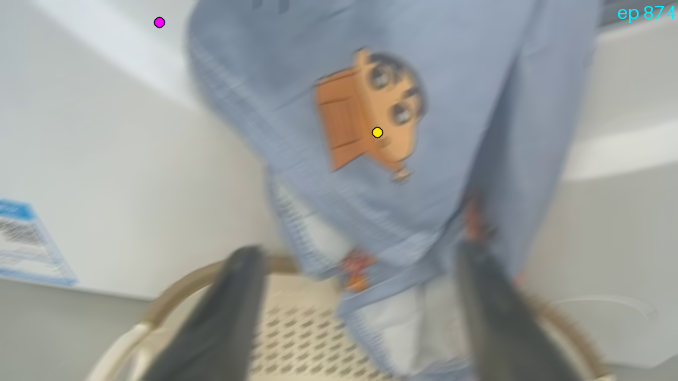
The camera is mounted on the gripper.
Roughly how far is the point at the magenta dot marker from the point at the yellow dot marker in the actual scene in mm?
About 115 mm.

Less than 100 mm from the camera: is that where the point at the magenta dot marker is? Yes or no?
no

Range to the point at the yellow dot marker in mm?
196 mm or so.

